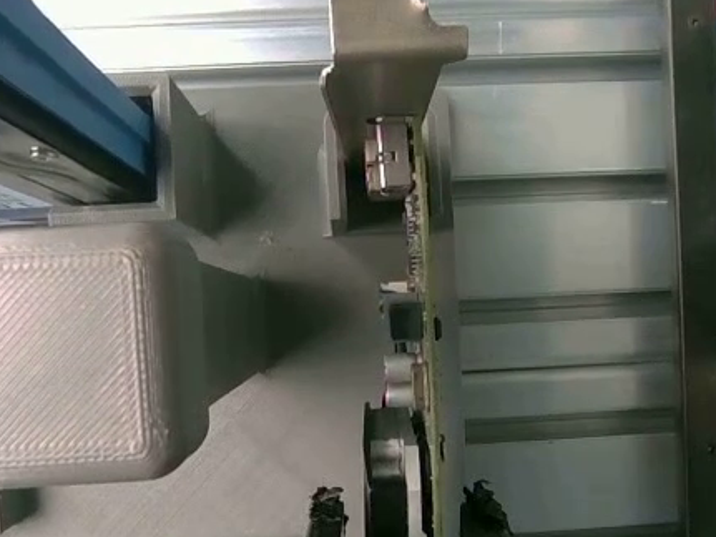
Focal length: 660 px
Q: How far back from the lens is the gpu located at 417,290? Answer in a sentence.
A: Along the camera's viewing axis, the gpu located at 417,290 is 14.4 centimetres out.
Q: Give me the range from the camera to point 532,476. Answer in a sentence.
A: Seen from the camera, point 532,476 lies at a depth of 21.2 centimetres.
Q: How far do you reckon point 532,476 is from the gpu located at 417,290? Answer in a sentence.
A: The vector from point 532,476 to the gpu located at 417,290 has a length of 10.5 centimetres.
